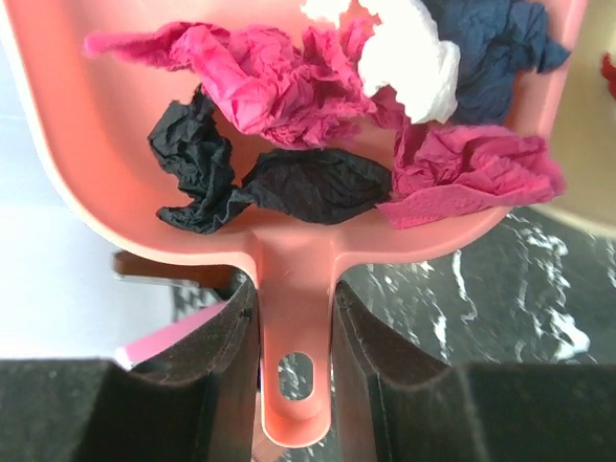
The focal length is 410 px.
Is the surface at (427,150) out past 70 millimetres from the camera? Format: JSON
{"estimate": true}
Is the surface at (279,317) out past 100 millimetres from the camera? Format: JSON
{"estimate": true}
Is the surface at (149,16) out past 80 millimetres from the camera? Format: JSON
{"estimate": true}
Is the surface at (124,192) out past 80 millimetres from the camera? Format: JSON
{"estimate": true}
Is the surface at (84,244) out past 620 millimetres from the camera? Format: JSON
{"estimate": true}
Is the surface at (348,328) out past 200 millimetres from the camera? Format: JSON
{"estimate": false}
